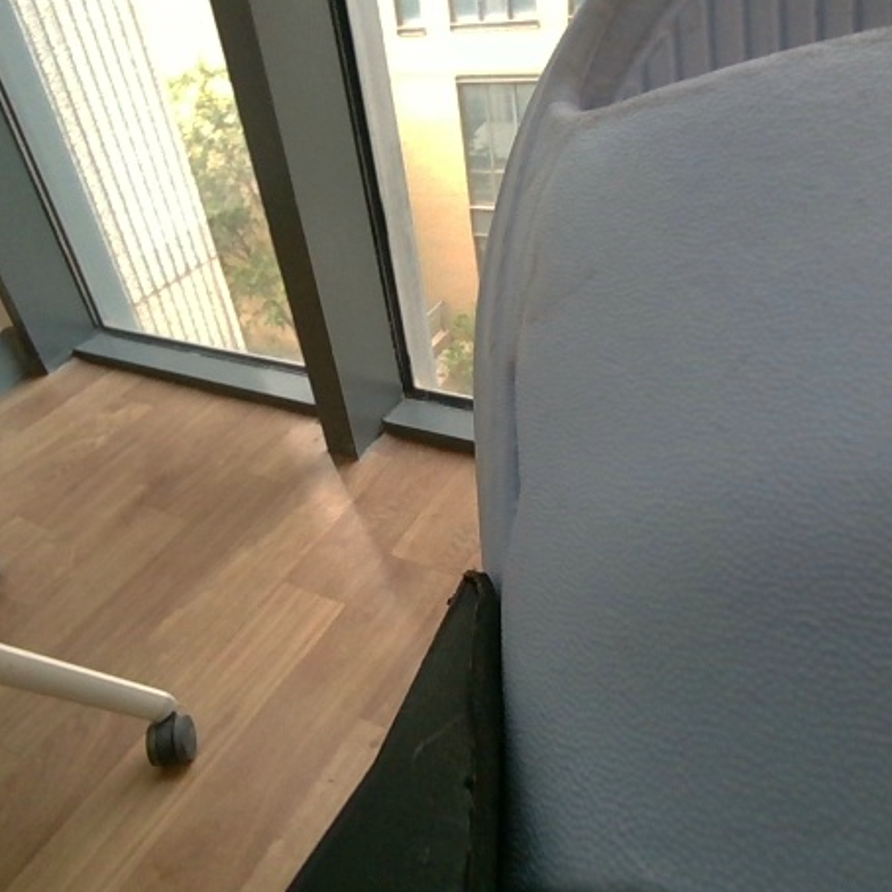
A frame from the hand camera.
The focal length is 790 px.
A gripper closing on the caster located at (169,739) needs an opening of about 4.9 cm.
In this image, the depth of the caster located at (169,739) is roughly 78.4 cm.
